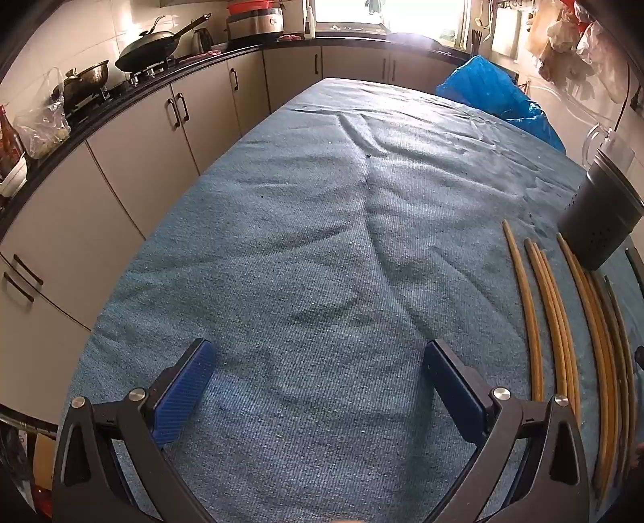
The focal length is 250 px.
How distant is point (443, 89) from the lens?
1.515 feet

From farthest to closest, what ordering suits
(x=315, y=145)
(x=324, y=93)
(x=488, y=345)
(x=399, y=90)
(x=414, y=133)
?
1. (x=399, y=90)
2. (x=324, y=93)
3. (x=414, y=133)
4. (x=315, y=145)
5. (x=488, y=345)

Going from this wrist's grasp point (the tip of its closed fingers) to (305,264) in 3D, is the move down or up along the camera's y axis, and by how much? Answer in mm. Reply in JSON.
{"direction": "up", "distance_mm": 38}

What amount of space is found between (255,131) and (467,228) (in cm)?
23.2

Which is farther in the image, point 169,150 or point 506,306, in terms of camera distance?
point 169,150

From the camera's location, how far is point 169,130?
0.683m

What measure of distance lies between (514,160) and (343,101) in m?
0.258

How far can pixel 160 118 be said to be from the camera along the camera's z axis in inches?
24.30

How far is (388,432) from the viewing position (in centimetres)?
8.8

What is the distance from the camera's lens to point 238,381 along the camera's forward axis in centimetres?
10.0

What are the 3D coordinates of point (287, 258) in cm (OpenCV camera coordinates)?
(-1.9, -0.6, 14.0)

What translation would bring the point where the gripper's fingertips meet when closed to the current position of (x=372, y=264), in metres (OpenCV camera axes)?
(0.030, -0.038, 0.008)

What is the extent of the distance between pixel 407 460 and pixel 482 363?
63mm

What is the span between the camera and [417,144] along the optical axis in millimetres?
226

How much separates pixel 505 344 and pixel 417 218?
0.102 metres

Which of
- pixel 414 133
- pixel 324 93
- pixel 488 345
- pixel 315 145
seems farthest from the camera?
pixel 324 93

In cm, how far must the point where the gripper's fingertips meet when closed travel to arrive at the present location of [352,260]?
4.5

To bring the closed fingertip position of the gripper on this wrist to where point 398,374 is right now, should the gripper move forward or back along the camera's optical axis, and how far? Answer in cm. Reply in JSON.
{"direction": "back", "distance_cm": 2.7}

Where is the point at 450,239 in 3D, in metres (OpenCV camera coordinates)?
(0.088, -0.020, 0.150)

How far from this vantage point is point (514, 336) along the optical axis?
11.0 cm

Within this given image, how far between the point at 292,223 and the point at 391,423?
0.127 metres

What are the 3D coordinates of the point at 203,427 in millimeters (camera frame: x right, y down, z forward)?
(-53, 72, 86)

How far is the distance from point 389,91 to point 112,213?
820 millimetres

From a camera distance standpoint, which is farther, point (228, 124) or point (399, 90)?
point (228, 124)

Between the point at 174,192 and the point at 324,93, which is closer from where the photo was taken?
the point at 324,93

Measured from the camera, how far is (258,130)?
241 millimetres

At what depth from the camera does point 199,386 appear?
8.9 centimetres
